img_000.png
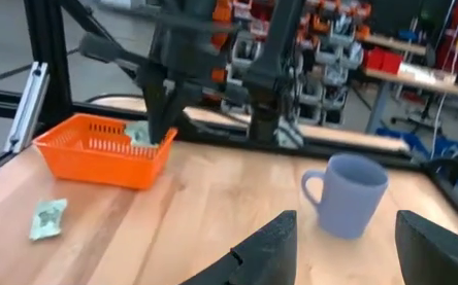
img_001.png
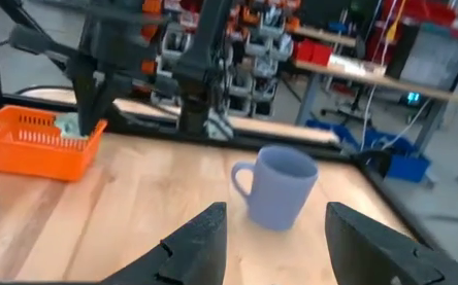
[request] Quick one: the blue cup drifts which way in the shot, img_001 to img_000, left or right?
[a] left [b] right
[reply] [b]
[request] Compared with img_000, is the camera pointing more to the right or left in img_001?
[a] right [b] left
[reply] [a]
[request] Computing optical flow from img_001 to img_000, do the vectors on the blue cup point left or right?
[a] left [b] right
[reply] [b]
